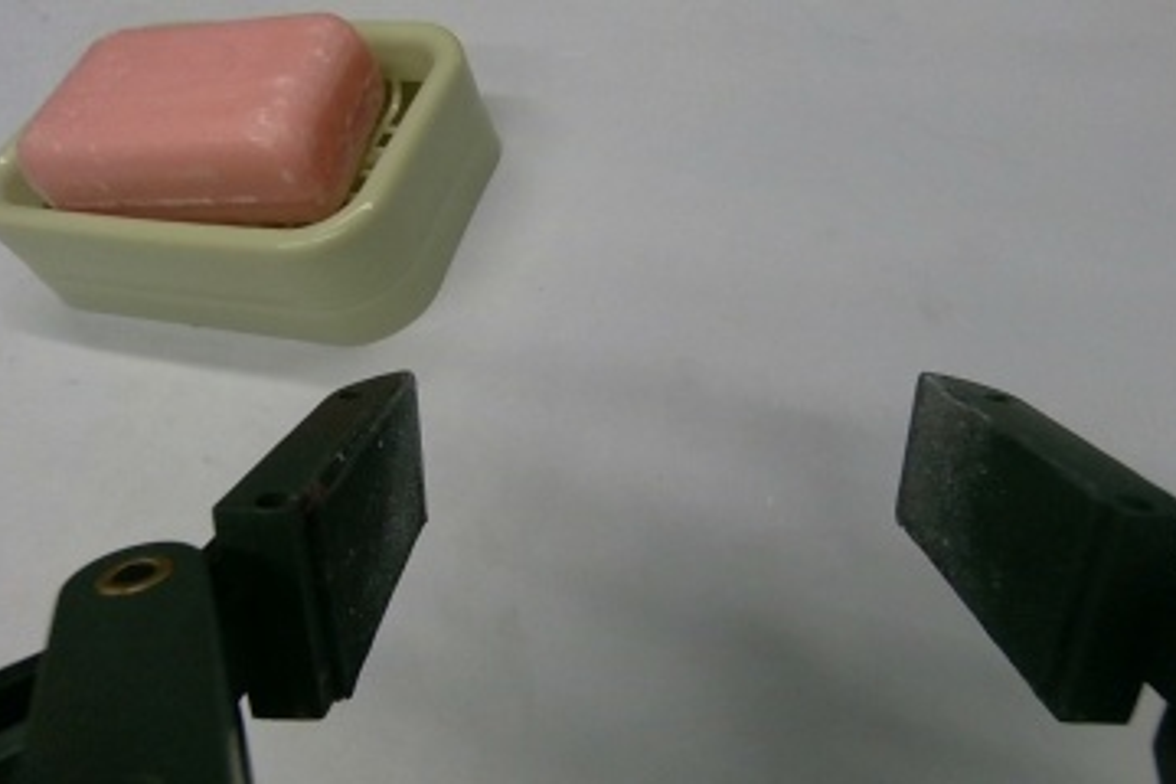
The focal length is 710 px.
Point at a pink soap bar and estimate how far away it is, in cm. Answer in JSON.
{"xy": [204, 122], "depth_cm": 16.0}
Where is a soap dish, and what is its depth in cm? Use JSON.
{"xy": [331, 282], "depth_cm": 16.0}
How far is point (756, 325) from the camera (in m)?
0.162
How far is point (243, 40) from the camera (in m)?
0.174
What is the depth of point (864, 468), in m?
0.141
